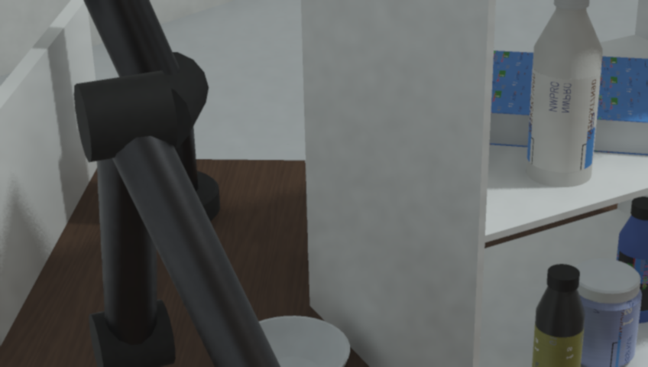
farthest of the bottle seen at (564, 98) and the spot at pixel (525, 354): spot at pixel (525, 354)
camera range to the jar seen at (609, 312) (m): 1.18
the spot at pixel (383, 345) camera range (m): 1.21
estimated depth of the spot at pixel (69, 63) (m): 1.55
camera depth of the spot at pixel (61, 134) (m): 1.51
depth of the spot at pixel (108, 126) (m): 0.89
